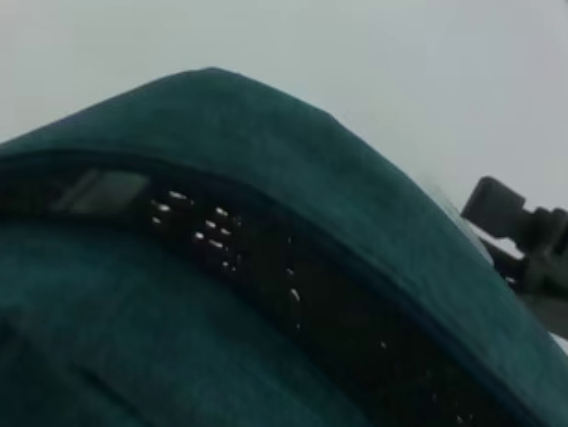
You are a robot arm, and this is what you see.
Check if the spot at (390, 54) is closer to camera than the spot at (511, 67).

Yes.

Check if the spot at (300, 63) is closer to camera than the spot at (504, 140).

Yes.

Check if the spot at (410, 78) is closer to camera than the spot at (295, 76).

No.

